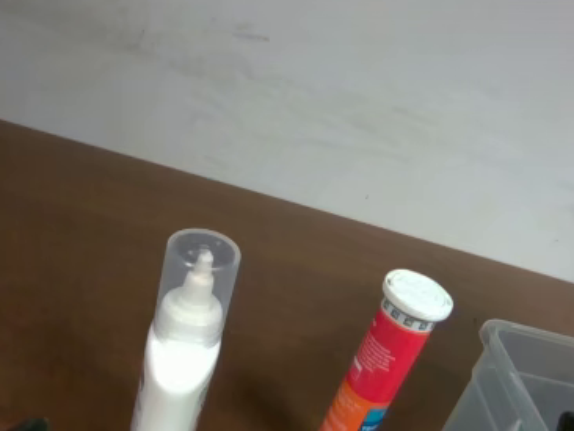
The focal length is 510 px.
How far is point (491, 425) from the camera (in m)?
0.290
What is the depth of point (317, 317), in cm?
44.0
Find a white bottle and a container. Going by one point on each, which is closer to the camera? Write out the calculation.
White bottle: at (204, 254), depth ≈ 20.1 cm
Container: at (546, 373), depth ≈ 32.7 cm
Depths: 20.1 < 32.7
Closer: white bottle
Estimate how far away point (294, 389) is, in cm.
35.6
